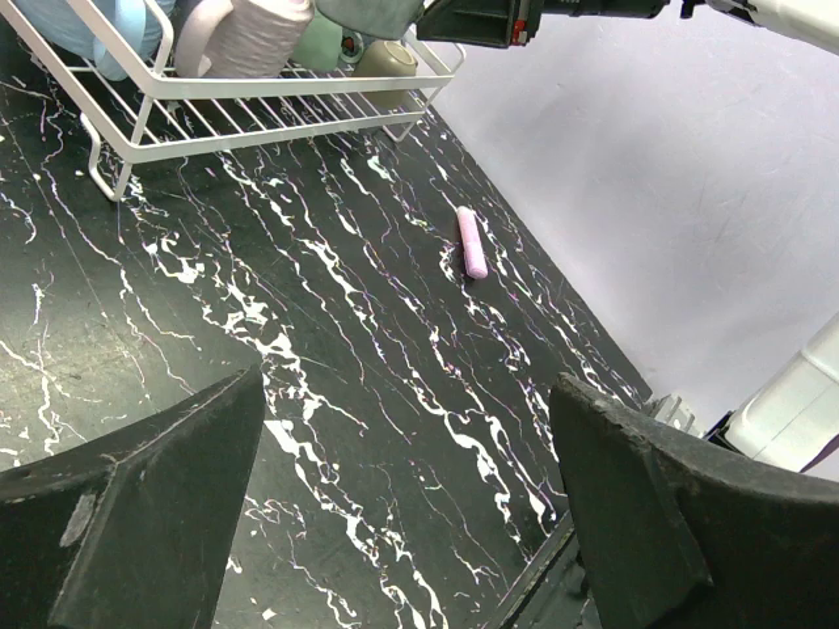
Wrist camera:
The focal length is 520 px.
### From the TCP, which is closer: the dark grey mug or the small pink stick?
The dark grey mug

